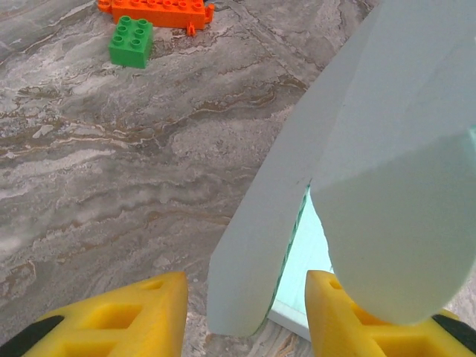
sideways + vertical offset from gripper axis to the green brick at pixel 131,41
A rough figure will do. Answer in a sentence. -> Move 4 inches to the left and 3 inches up.
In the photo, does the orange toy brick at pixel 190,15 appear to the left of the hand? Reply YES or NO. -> YES
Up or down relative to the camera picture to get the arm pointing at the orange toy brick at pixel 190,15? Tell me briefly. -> Up, as the camera sees it.
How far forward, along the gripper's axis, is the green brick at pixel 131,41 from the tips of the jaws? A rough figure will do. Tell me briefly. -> 9 inches forward.
